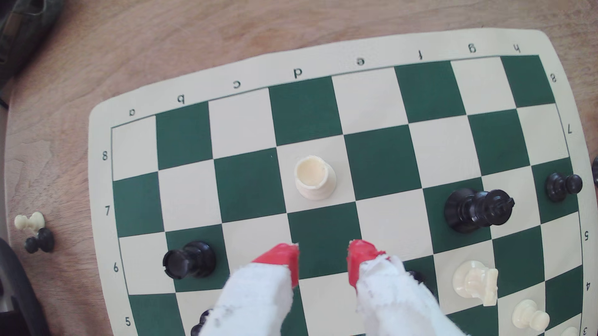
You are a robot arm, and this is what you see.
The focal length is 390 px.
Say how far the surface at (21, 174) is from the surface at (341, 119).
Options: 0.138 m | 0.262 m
0.262 m
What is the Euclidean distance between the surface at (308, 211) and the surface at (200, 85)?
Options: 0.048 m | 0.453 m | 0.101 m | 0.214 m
0.101 m
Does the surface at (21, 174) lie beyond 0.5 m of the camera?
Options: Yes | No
No
